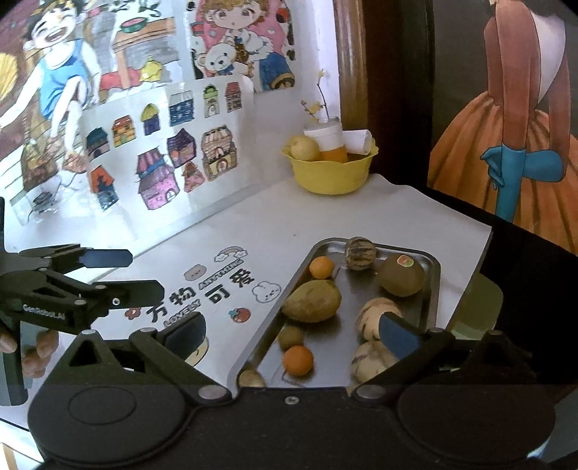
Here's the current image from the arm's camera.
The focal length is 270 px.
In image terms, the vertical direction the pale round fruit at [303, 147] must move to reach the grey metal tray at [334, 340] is down.
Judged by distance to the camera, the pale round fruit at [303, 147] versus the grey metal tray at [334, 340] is farther.
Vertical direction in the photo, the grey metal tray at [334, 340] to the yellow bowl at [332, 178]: up.
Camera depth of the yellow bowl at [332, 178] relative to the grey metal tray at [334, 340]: farther.
